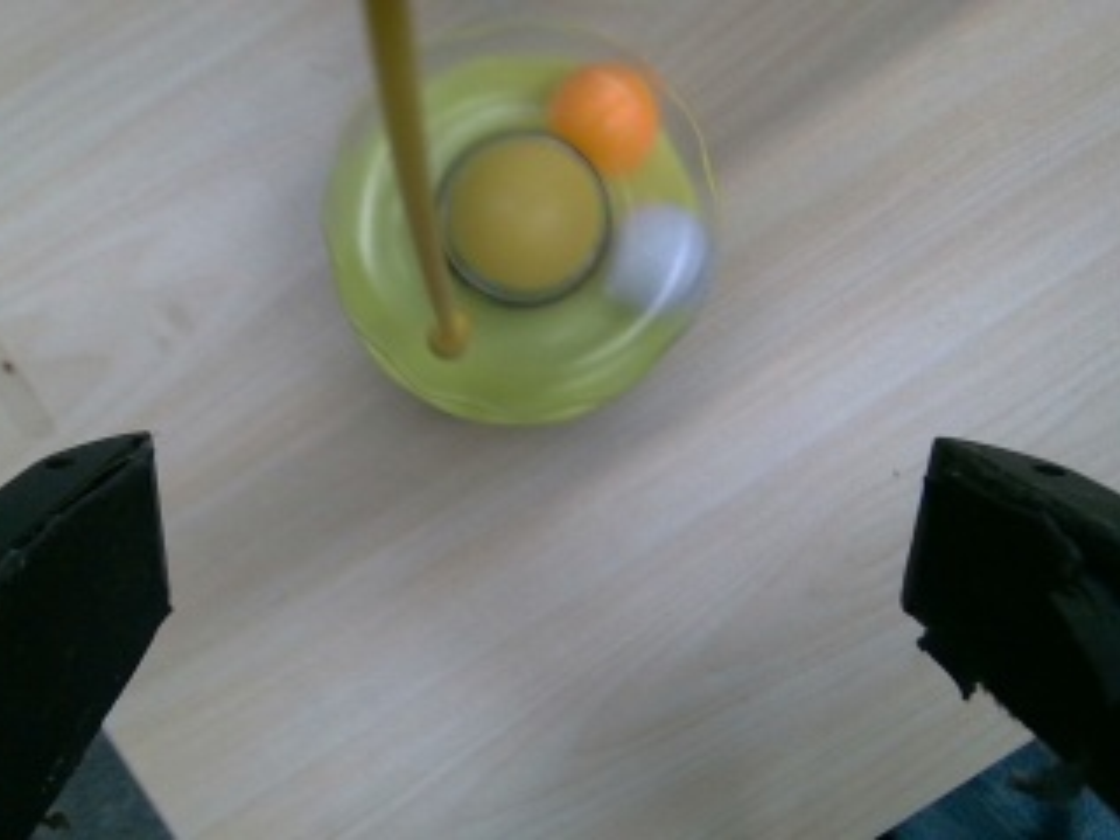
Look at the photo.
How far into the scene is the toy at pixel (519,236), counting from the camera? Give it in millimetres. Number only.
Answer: 154
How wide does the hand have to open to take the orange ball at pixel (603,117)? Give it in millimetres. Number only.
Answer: 23
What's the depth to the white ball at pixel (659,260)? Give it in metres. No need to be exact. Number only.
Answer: 0.16
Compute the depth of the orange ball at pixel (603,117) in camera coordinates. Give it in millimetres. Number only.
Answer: 153
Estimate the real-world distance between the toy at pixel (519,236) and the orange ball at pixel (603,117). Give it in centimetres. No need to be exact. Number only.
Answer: 3
